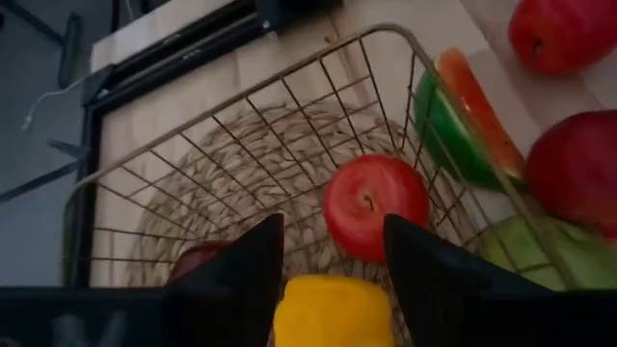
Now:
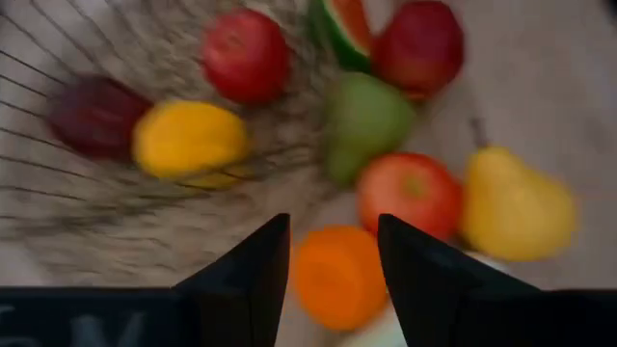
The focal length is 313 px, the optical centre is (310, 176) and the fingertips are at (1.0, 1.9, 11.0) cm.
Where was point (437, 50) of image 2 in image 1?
out of view
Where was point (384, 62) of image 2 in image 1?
[557, 199]
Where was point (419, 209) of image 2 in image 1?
out of view
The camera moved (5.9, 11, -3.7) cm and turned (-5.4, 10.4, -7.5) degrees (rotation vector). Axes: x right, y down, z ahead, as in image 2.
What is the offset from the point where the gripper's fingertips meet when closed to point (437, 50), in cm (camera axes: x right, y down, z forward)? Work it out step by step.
Same point in image 1: out of view, so can't triangulate
Depth by eye ≈ 25.5 cm
Right of the camera = (x − centre x) × depth ÷ focal length = (437 − 310) × 25.5 ÷ 313 = 10.3 cm
Down from the camera = (y − centre y) × depth ÷ focal length = (50 − 176) × 25.5 ÷ 313 = -10.3 cm
Offset = (right, down, depth) − fingertips = (10.3, -10.3, 25.5) − (1.0, 1.9, 11.0) = (9.3, -12.2, 14.5) cm
If I closed now, would that point be between the fingertips? no
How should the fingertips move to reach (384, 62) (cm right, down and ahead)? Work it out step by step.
Same point in image 1: (557, 199)
Lens distortion: small
Corrected for the turn = (557, 199) rotated by (5.4, -10.4, 7.5) degrees = (472, 193)
Disparity in y = 193 − 62 = 131 px
Pixels from centre = 193 − 176 = 17 px
Depth = (focal length × move down − pixels from centre × move ahead) ÷ disparity = (313 × 11 − 17 × (-3.7)) ÷ 131 = (3443 − (-62.9)) ÷ 131 = 3505.9 ÷ 131 = 26.8 cm
Right of the camera = (x − centre x) × depth ÷ focal length = (384 − 310) × 26.8 ÷ 313 = 6.3 cm
Down from the camera = (y − centre y) × depth ÷ focal length = (62 − 176) × 26.8 ÷ 313 = -9.8 cm
Offset = (right, down, depth) − fingertips = (6.3, -9.8, 26.8) − (1.0, 1.9, 11.0) = (5.3, -11.7, 15.8) cm
If I closed now, would that point be between the fingertips? no
